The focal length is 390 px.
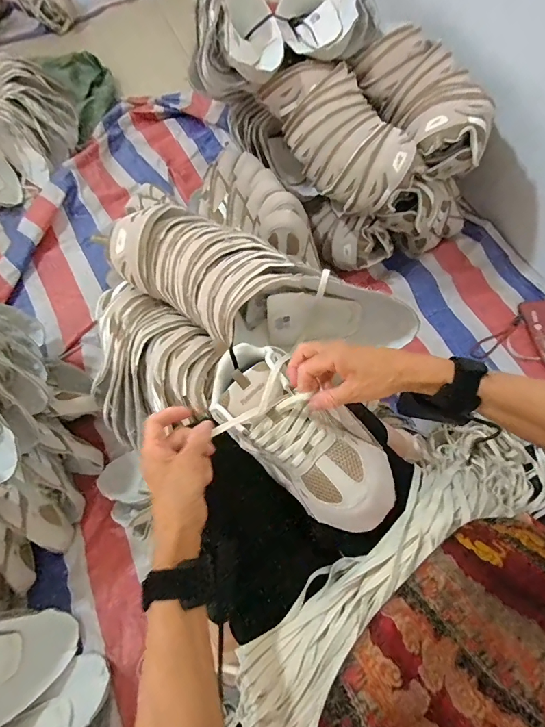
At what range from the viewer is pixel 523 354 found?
81.7 centimetres

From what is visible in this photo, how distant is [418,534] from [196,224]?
526mm

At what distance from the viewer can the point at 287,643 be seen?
362 millimetres

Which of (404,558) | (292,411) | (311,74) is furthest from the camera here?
(311,74)

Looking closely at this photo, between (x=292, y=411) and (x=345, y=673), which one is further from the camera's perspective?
(x=292, y=411)

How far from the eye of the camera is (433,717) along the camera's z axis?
233 millimetres

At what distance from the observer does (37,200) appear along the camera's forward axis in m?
1.024

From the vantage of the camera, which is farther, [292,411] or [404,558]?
[292,411]

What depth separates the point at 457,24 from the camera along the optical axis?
2.609 ft

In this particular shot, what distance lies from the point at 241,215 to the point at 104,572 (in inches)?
29.30

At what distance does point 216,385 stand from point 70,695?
54.7cm

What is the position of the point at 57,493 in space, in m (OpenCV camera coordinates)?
(-0.389, 0.235, 0.703)

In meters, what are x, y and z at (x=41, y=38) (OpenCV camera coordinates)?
(-0.908, -1.277, 1.524)

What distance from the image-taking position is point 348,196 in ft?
2.359

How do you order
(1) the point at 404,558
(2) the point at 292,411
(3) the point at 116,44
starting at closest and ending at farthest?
1. (1) the point at 404,558
2. (2) the point at 292,411
3. (3) the point at 116,44

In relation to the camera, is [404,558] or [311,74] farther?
[311,74]

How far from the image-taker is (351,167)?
697 mm

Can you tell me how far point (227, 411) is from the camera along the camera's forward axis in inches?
17.23

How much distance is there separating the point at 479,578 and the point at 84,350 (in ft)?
2.779

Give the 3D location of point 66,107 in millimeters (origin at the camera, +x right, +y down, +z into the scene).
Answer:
(-589, -732, 1107)

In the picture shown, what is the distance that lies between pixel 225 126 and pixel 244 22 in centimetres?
36.0

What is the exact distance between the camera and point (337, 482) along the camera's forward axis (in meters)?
0.391

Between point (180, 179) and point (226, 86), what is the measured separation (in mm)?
366
